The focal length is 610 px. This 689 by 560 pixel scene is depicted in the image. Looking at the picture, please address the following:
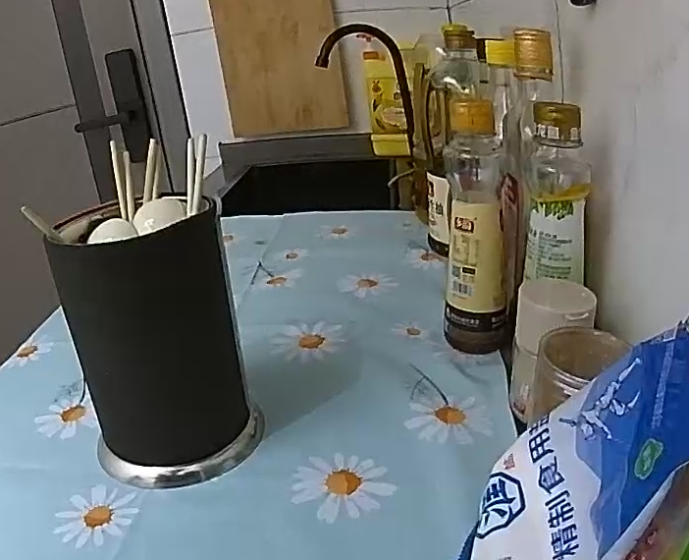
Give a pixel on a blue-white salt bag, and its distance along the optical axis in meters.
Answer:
(601,476), 0.248 meters

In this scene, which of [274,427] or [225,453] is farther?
[274,427]

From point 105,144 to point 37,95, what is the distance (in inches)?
8.85

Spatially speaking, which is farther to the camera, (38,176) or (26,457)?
(38,176)

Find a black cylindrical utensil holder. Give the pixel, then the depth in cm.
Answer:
(154, 339), 32.7 cm

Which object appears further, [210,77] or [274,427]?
[210,77]

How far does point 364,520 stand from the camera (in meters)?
0.324

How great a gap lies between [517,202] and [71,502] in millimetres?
388

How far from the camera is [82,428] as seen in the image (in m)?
0.417

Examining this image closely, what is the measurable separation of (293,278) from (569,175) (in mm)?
351

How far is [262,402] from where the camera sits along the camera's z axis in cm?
44.1

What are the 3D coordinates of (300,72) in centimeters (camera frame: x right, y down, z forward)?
(-7.3, -45.1, 125.4)

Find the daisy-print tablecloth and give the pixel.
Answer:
(208, 556)

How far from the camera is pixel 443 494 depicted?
13.39 inches

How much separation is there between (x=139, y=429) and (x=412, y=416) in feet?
0.615

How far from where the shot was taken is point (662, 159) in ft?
1.005

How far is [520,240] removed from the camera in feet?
1.523

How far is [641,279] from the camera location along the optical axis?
0.347m

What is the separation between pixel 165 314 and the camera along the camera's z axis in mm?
325

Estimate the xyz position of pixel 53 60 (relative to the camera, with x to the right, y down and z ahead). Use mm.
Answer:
(-661, -574, 1291)
